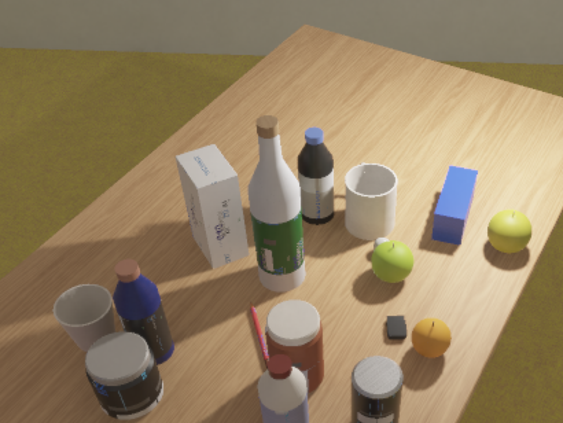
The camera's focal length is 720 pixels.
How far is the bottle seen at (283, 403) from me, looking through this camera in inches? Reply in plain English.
The bottle seen at (283, 403) sits 34.7 inches from the camera.

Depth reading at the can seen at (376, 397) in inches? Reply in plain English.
The photo places the can seen at (376, 397) at a depth of 33.9 inches.

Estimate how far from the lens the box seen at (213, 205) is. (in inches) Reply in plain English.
The box seen at (213, 205) is at a depth of 44.4 inches.

